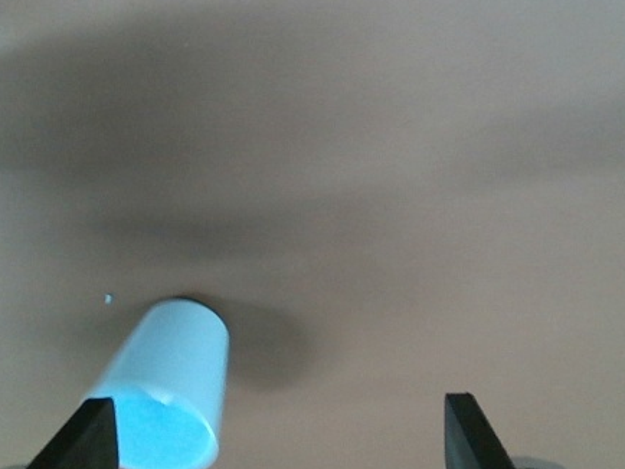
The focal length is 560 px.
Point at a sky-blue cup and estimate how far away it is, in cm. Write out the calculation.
Position in the image: (164, 380)
Edges: (100, 380), (223, 393)
Apparent size = √((223 − 100)² + (393 − 380)²) = 124 px
True size ≈ 6.6 cm
Distance from the camera = focal length × true size ÷ apparent size = 560 × 6.6 ÷ 124 = 29.8 cm
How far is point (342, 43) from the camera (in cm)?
29.5
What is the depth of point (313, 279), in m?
0.36
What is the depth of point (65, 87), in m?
0.32
